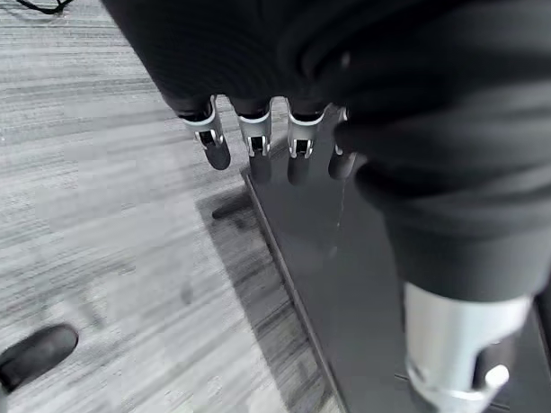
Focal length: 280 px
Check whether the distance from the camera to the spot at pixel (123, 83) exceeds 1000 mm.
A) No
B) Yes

A) No

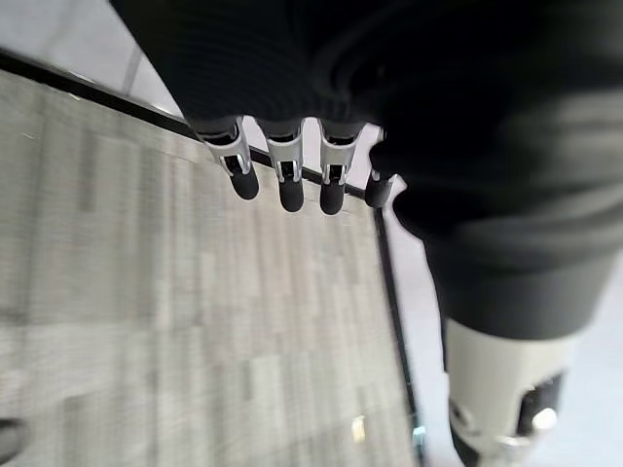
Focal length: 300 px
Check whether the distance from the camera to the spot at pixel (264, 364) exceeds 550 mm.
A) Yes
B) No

A) Yes

